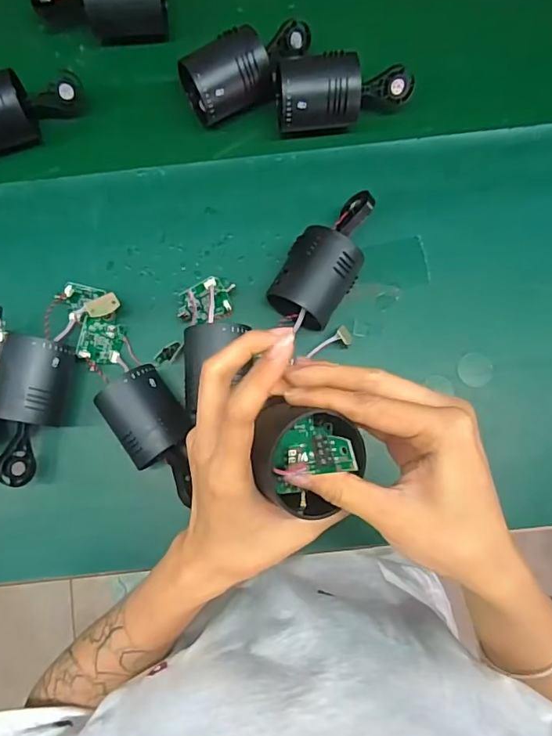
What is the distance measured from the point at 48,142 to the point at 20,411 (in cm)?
27.5

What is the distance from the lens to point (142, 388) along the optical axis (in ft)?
1.208

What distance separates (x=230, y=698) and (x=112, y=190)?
40.3 centimetres

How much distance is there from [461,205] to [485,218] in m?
0.024

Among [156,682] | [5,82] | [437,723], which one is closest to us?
[437,723]

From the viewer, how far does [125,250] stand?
44.4cm

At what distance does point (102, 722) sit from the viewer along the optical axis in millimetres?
251

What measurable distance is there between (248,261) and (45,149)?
9.20 inches

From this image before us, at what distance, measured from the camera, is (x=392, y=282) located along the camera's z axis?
44.3cm

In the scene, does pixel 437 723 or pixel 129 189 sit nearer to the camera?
pixel 437 723

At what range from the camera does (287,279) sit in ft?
1.289

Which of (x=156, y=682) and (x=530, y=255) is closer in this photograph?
(x=156, y=682)

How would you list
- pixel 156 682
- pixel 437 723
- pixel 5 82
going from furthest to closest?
pixel 5 82, pixel 156 682, pixel 437 723

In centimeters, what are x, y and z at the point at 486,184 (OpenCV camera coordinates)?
(18.3, -16.0, 46.2)

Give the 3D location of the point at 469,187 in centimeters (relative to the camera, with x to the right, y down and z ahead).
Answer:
(16.8, -15.8, 46.0)

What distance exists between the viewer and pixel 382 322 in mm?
439

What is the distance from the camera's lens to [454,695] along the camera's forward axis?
246mm

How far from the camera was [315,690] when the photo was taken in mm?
249

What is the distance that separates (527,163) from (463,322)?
0.155 m

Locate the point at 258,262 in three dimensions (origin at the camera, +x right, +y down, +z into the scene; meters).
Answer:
(-0.017, -0.091, 0.442)

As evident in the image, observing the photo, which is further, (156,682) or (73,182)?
(73,182)

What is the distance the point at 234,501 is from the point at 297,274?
0.205 meters

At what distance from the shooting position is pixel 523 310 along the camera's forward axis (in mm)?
449
